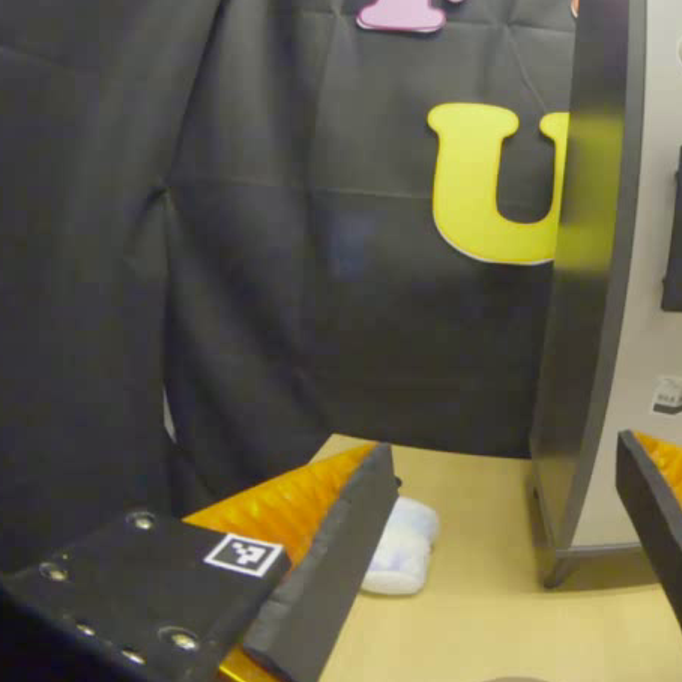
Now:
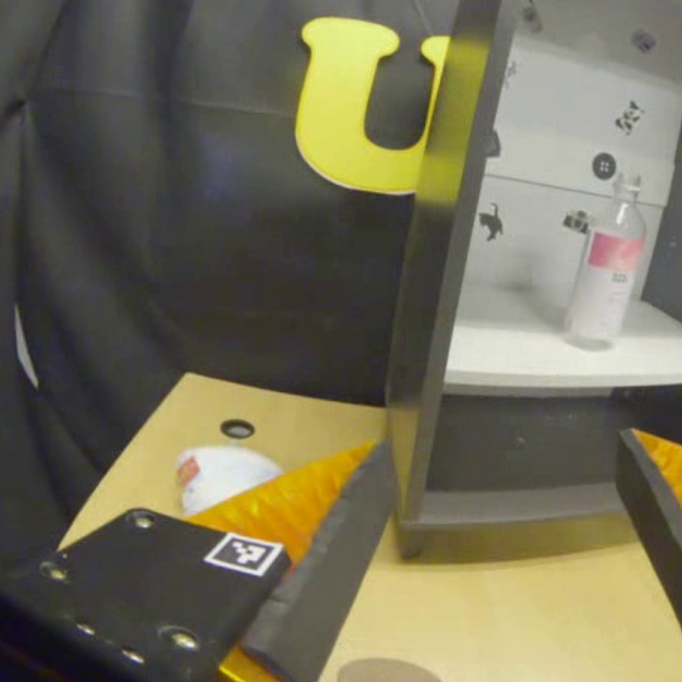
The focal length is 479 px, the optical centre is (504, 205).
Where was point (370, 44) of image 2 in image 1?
[492, 125]
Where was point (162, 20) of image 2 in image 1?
[290, 111]
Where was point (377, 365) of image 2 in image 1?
[522, 422]
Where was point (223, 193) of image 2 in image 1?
[368, 269]
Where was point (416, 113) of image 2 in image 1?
[544, 187]
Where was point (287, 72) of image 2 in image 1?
[420, 158]
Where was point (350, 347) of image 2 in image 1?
[494, 406]
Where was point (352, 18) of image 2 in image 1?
[472, 102]
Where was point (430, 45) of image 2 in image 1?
[548, 122]
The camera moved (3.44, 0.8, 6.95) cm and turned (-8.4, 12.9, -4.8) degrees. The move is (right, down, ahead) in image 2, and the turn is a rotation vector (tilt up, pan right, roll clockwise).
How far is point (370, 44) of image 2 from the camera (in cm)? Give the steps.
In image 1: (492, 125)
Lens distortion: too large to triangulate
Estimated depth ≈ 75.0 cm
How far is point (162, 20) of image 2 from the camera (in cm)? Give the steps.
In image 1: (290, 111)
Lens distortion: too large to triangulate
Estimated depth ≈ 61.8 cm
